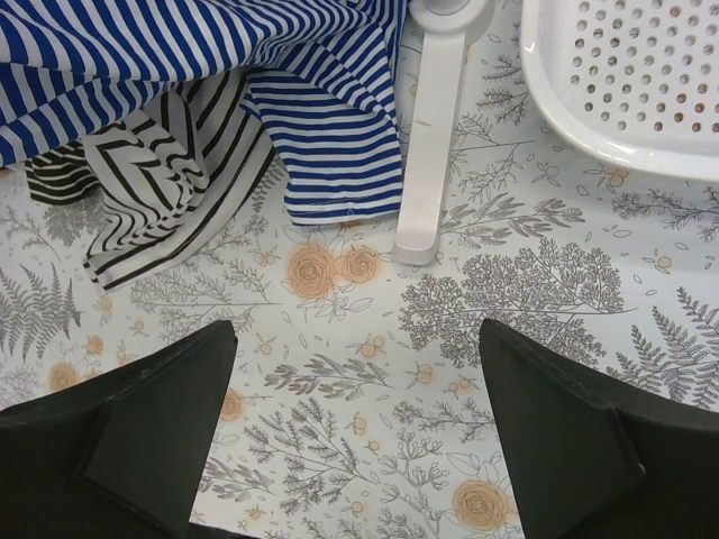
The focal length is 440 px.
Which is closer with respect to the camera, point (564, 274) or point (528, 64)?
point (528, 64)

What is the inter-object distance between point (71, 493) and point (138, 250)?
1.189 feet

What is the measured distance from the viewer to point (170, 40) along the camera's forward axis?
204 mm

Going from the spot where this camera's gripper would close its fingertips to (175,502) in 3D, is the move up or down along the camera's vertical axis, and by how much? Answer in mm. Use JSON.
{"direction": "down", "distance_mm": 34}

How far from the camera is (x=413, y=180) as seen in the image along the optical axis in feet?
1.024

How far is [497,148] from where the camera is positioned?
1.034 feet

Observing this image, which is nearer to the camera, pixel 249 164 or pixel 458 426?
pixel 458 426

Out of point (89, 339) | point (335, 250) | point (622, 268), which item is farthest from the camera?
point (89, 339)

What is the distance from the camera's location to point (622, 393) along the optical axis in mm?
84

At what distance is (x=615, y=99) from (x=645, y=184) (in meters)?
0.060

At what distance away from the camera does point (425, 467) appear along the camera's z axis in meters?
0.339

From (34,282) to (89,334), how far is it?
0.085m

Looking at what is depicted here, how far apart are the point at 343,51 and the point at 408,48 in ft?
0.169

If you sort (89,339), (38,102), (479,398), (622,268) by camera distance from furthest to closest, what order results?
(89,339)
(479,398)
(622,268)
(38,102)

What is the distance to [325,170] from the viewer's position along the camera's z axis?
1.063 ft

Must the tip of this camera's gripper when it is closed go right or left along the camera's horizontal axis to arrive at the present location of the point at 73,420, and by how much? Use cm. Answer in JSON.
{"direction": "left", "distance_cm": 4.3}

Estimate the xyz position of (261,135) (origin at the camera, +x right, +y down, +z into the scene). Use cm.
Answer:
(-8.1, -11.4, 36.0)

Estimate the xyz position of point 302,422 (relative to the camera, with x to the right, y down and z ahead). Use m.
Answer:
(-0.048, 0.123, 0.366)

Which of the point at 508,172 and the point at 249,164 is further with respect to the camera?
the point at 249,164

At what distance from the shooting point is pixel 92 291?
16.61 inches

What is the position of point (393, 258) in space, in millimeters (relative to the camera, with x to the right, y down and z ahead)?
(26, -12, 340)

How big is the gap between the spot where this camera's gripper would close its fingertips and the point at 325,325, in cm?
21.1

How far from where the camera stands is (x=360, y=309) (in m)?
0.348

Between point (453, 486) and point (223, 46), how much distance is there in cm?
32.9

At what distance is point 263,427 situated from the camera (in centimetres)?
37.6

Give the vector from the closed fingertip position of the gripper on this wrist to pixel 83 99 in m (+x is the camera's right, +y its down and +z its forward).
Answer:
(-0.123, -0.098, 0.048)

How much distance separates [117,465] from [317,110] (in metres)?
0.293
